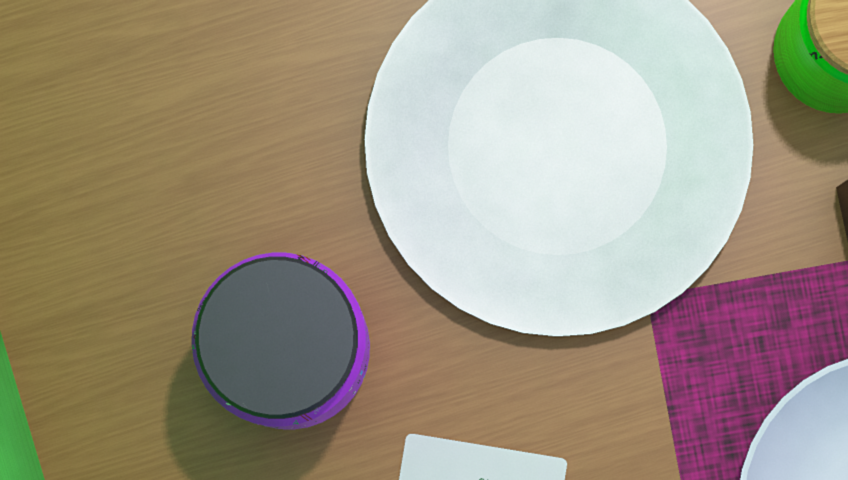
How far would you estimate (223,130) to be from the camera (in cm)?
134.4

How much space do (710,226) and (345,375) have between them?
228 millimetres

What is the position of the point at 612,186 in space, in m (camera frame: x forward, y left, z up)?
(1.337, -0.100, 0.028)

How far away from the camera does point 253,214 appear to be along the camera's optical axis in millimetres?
1340

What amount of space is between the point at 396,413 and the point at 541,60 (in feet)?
0.67

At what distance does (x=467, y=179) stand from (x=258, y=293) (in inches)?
6.62

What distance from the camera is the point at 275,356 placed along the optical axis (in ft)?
3.98

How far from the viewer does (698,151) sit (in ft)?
4.37

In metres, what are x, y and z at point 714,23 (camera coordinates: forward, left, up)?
(1.349, -0.156, 0.116)

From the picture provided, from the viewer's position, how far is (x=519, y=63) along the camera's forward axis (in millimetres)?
1343

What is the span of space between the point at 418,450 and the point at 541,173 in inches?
6.32

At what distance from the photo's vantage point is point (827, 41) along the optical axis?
4.026 feet

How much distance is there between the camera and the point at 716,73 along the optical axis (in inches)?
52.31

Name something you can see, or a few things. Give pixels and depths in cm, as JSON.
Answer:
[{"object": "plate", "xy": [559, 156], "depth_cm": 133.8}]

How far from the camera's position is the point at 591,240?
133.4 centimetres
